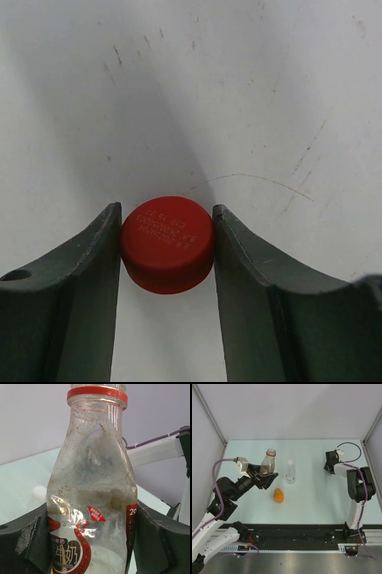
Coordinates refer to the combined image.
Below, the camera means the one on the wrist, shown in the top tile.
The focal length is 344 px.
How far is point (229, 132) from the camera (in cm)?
15.1
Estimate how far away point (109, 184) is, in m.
0.16
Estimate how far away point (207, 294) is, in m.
0.16
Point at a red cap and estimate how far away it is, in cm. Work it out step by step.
Location: (167, 243)
Edge pixels: (167, 196), (167, 294)
Size in the image = 294 − 196 = 98 px
Real size ≈ 3.8 cm
Distance = focal length × real size / size in the image = 344 × 3.8 / 98 = 13.3 cm
